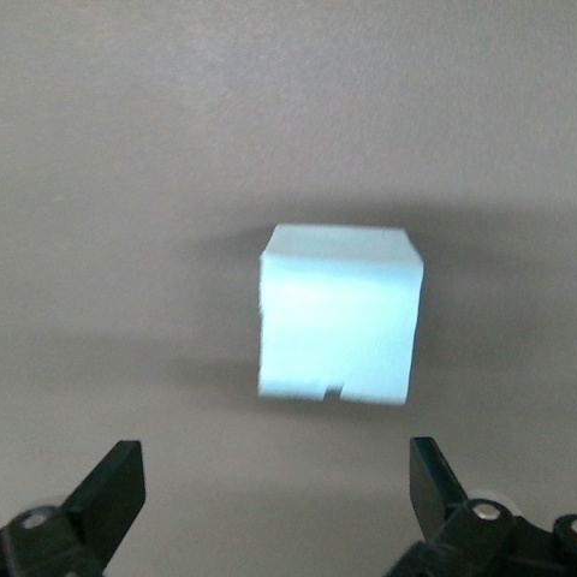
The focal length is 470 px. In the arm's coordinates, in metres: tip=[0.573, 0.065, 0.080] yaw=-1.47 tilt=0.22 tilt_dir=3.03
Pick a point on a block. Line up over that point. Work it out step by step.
Block: pixel (339, 313)
Going straight down, the gripper lands at: (295, 363)
Offset right in the image: about 0.021 m
Offset up in the image: about 0.052 m
Image right, in the arm's axes = (cos(yaw), sin(yaw)) = (cos(-1.47), sin(-1.47)) = (0.101, -0.995)
Image up, in the arm's axes = (-sin(yaw), cos(yaw)) = (0.995, 0.101)
Move = offset right * image right + offset up * image up = 0.021 * (0.101, -0.995) + 0.052 * (0.995, 0.101) = (0.054, -0.016) m
Goal = tip + move = (0.573, 0.065) + (0.054, -0.016) = (0.627, 0.049) m
Distance to move = sqrt(0.054^2 + (-0.016)^2) = 0.056 m
Already lined up (within 0.02 m)? 0.056 >= 0.02, so no
